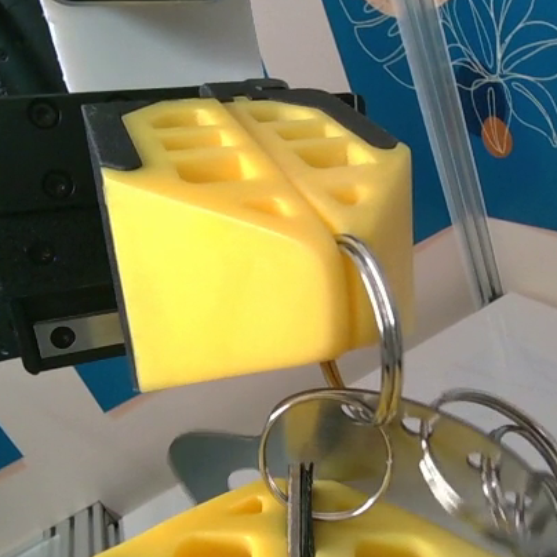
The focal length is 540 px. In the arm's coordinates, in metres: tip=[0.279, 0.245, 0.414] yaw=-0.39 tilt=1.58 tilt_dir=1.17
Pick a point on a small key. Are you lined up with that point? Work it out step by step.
Small key: at (301, 539)
Where the gripper would land if lowered straight down: (301, 509)
Offset right in the image: about 0.005 m
Offset up in the image: about -0.021 m
Image right, in the arm's axes = (cos(yaw), sin(yaw)) = (cos(-0.39), sin(-0.39)) = (0.925, -0.380)
Image up, in the arm's axes = (-sin(yaw), cos(yaw)) = (0.380, 0.925)
Move = offset right * image right + offset up * image up = 0.005 * (0.925, -0.380) + (-0.021) * (0.380, 0.925) = (-0.003, -0.021) m
New position = tip + move = (0.279, 0.245) + (-0.003, -0.021) = (0.276, 0.224) m
Distance to move = sqrt((-0.003)^2 + (-0.021)^2) = 0.021 m
Lined up (within 0.02 m)? 0.021 >= 0.02, so no
